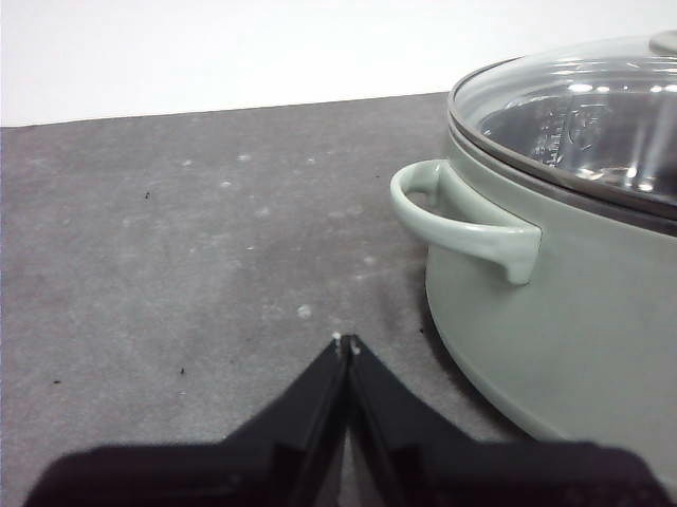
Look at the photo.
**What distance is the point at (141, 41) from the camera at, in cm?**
66.1cm

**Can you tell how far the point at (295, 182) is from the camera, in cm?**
50.2cm

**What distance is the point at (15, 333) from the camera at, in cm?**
32.2cm

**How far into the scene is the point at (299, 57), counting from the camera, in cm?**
70.7cm

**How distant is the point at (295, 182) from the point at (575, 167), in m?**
0.272m

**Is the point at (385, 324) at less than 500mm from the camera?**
yes

